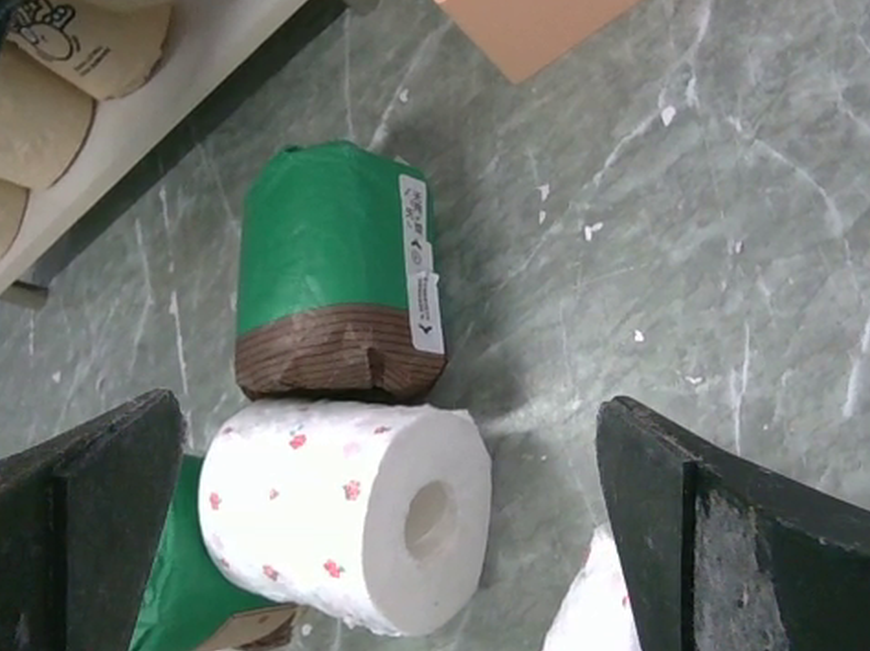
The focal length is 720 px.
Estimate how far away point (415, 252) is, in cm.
39.6
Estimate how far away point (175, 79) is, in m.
0.573
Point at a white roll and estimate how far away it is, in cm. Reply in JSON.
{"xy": [347, 510], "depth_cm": 31.4}
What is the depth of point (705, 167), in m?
0.367
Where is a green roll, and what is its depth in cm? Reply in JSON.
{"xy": [338, 281], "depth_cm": 36.6}
